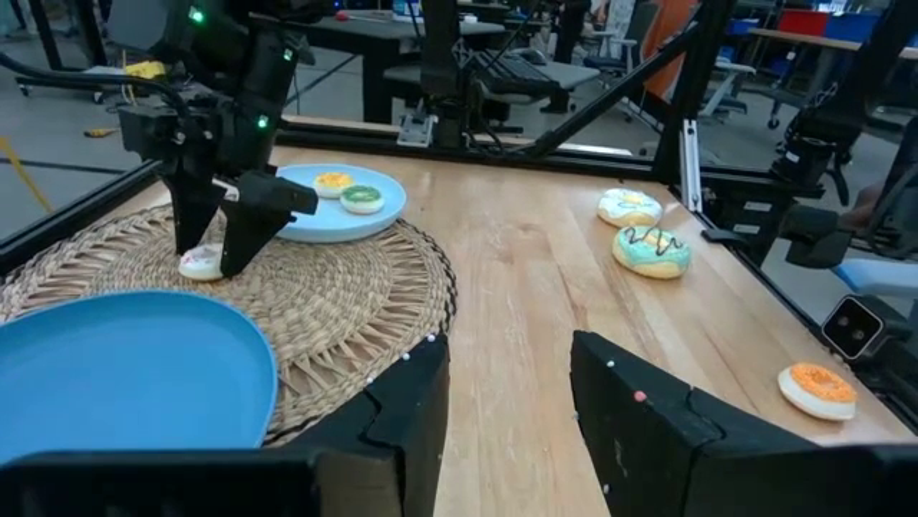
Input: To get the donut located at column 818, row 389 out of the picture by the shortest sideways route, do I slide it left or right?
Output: Right
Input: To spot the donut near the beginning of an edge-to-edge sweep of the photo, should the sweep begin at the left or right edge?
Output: Right
